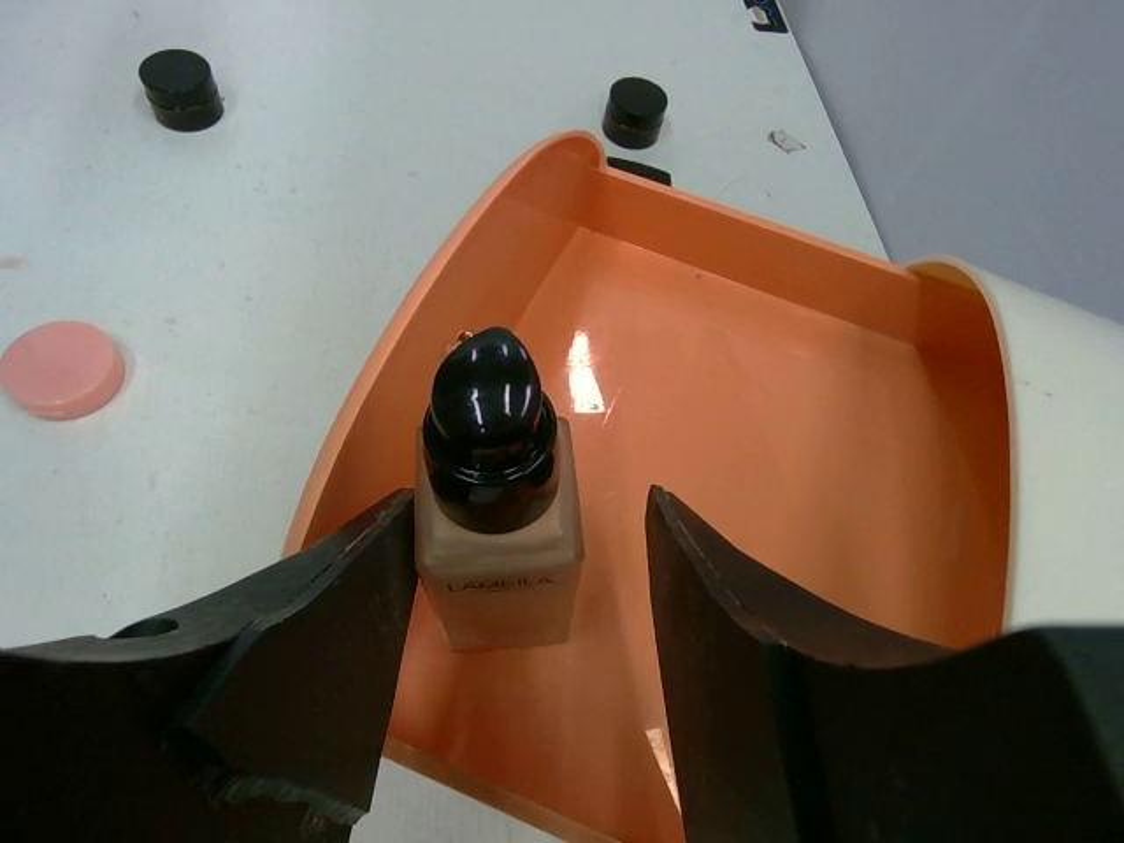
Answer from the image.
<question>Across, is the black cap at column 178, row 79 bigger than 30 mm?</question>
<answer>Yes</answer>
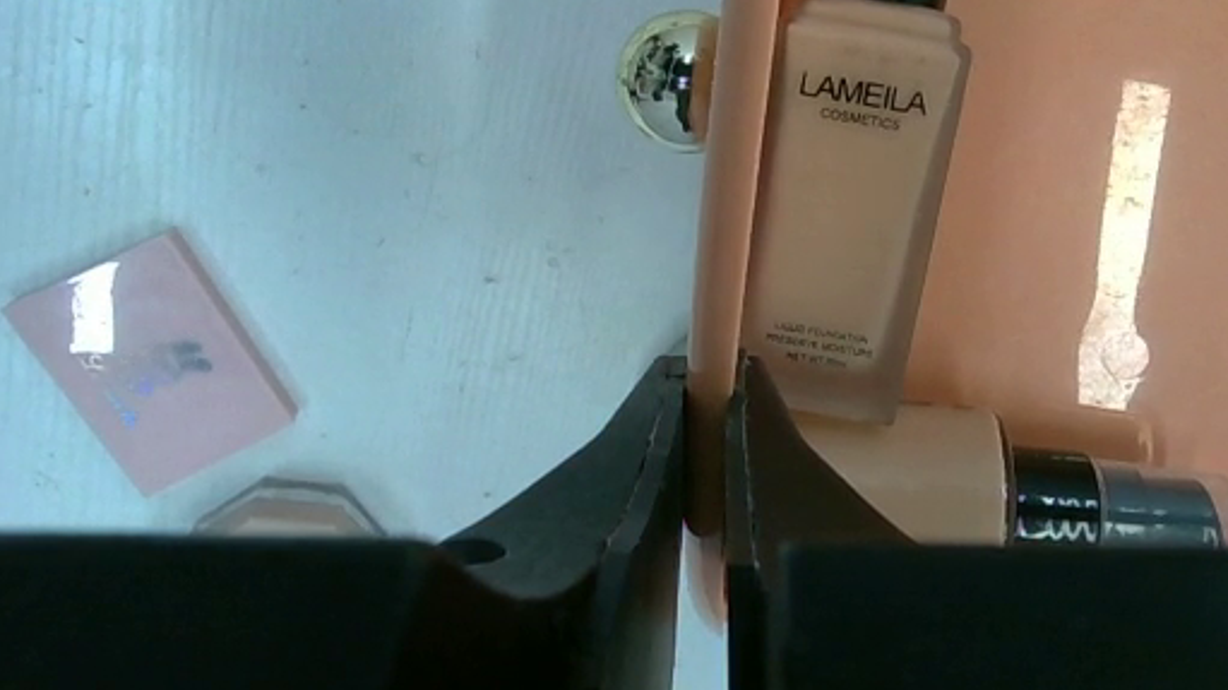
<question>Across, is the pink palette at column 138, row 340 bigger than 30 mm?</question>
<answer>Yes</answer>
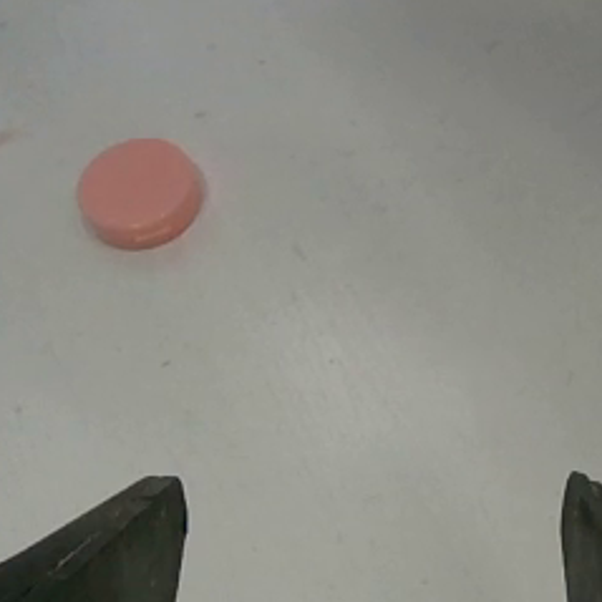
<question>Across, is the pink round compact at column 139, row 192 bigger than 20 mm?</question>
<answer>Yes</answer>
